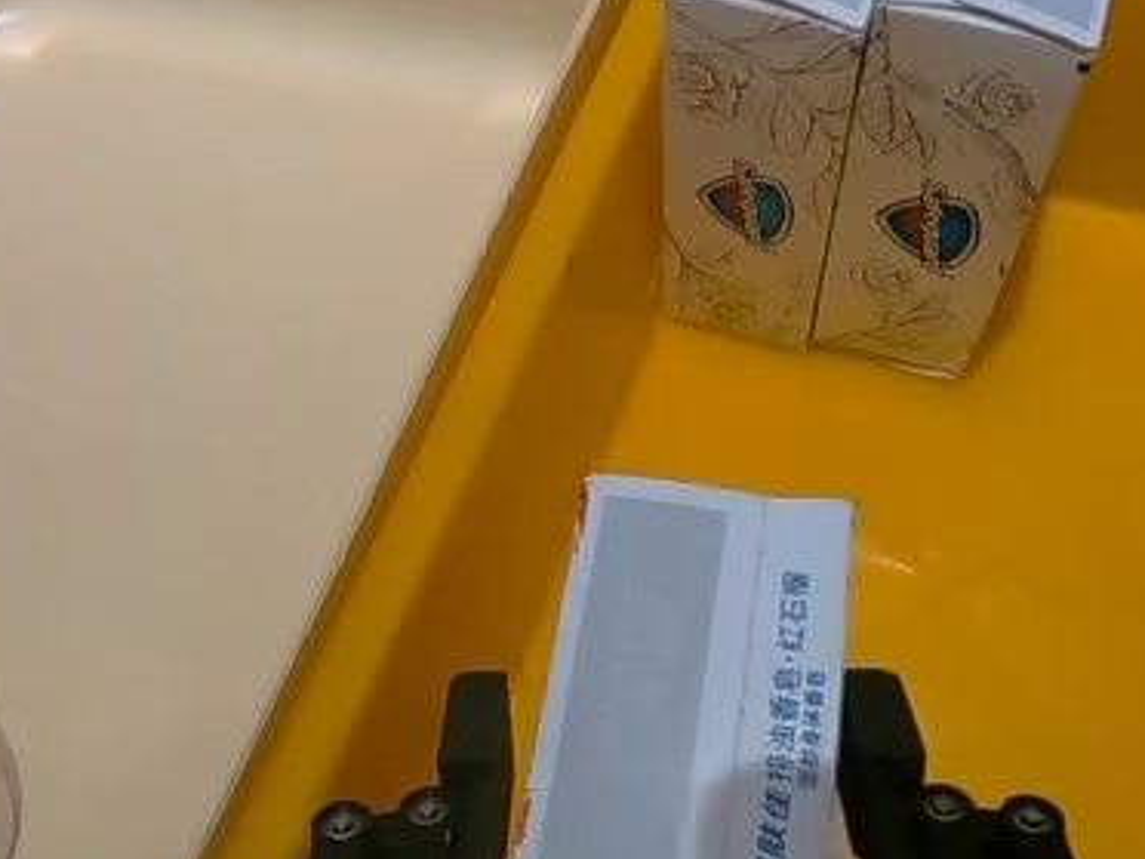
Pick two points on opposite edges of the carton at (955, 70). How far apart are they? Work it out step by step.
Real size ≈ 3.4 cm
Opposite edges: (866, 48), (1072, 100)
Size in pixels = √((1072 - 866)² + (100 - 48)²) = 212 px
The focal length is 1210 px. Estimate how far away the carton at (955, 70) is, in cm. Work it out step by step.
Depth = focal length · real size / size in pixels = 1210 · 3.4 / 212 = 19.4 cm
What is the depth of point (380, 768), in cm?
18.8
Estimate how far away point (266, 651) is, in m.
0.264
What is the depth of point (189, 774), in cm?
25.3
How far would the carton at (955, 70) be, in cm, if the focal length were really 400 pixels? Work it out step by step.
Depth = focal length · real size / size in pixels = 400 · 3.4 / 212 = 6.4 cm
